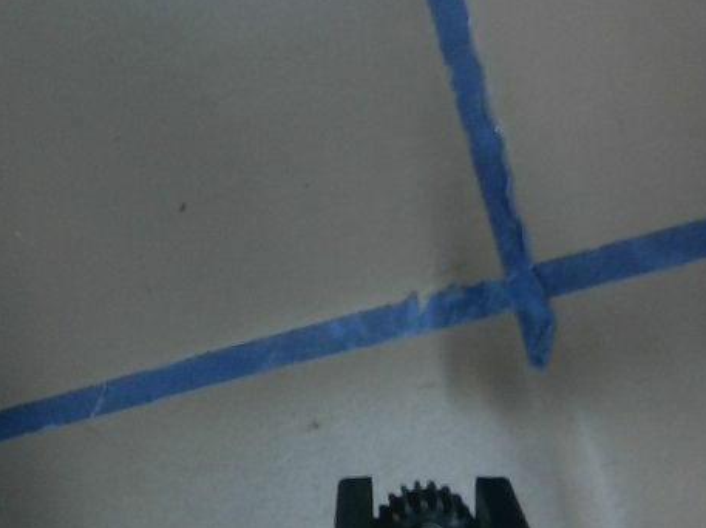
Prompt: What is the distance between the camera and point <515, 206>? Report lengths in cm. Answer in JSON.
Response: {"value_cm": 19.5}

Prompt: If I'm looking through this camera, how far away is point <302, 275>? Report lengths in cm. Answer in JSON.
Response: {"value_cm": 21.3}

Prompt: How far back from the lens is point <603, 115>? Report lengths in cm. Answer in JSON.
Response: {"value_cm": 18.8}

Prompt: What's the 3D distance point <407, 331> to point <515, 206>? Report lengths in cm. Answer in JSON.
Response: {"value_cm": 4.7}

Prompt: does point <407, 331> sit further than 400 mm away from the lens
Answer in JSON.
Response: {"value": false}

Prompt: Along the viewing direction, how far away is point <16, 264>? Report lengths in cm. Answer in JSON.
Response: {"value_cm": 24.0}

